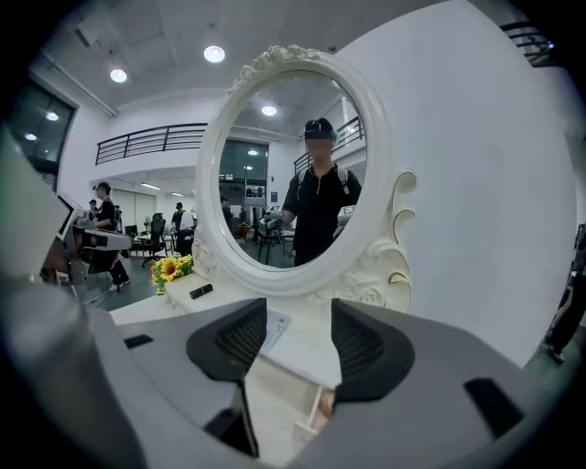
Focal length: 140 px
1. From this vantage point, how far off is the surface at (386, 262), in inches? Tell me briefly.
The camera sees the surface at (386, 262) at a depth of 8.4 in.
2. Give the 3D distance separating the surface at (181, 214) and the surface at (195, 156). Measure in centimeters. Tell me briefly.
The estimated distance from the surface at (195, 156) to the surface at (181, 214) is 160.9 cm.
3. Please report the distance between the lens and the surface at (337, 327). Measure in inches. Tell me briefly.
In this image, the depth of the surface at (337, 327) is roughly 3.7 in.
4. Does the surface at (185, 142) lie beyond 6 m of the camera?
no
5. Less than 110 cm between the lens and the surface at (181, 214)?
no
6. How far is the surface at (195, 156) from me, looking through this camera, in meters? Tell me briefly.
The surface at (195, 156) appears at a camera distance of 2.836 m.
